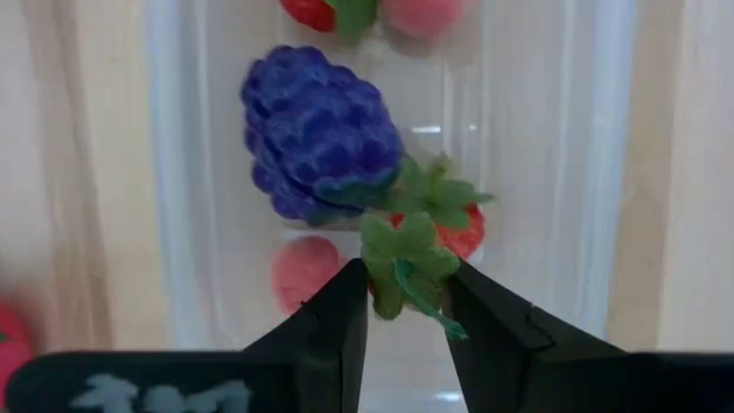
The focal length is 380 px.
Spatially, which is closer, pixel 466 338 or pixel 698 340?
pixel 466 338

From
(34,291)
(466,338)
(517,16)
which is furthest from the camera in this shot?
(34,291)

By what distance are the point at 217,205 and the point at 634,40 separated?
0.581 ft

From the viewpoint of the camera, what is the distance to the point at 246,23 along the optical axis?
0.148m

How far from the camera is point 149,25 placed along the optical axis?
149mm

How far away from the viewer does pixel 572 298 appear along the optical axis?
0.517 ft

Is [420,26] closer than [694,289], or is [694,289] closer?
[420,26]

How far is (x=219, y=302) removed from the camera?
16.3cm

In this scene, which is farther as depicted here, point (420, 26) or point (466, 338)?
point (420, 26)

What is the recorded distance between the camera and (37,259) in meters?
0.164

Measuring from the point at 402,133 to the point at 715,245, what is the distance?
5.36 inches

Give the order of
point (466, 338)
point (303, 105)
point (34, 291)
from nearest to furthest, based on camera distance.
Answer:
point (466, 338)
point (303, 105)
point (34, 291)

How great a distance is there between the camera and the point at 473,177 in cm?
15.2

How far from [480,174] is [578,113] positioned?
1.75 inches

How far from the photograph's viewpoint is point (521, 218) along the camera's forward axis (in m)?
0.154

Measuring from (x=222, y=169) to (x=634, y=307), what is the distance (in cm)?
18.1

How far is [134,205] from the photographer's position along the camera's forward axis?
0.521 ft

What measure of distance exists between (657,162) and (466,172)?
76mm

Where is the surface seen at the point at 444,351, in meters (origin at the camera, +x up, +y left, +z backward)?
(-0.063, -0.033, -0.162)

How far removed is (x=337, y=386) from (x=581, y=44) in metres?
0.152

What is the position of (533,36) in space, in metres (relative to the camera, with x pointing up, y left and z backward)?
(0.065, -0.064, -0.145)

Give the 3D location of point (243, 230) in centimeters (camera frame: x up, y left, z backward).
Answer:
(-1.0, 5.2, -15.8)

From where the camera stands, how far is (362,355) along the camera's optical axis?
3.32 inches
